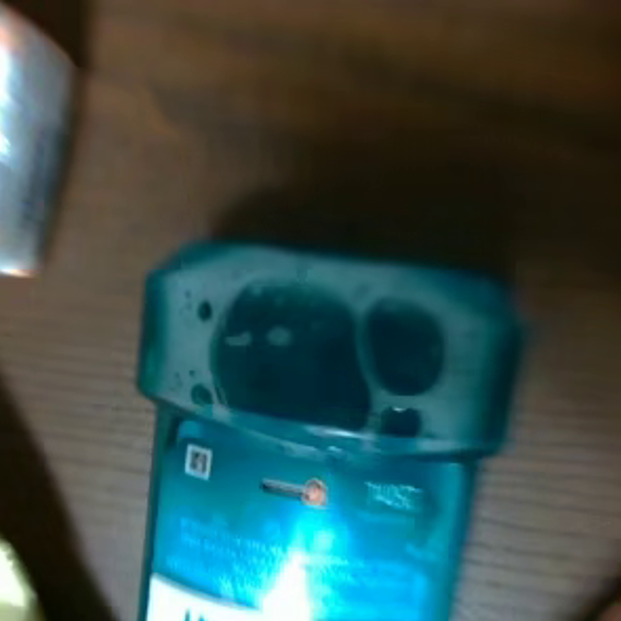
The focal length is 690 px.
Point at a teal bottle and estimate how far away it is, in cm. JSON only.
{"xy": [329, 361], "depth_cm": 12.2}
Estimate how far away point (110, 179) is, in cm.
16.4
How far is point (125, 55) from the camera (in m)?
0.159
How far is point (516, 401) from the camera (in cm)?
15.5
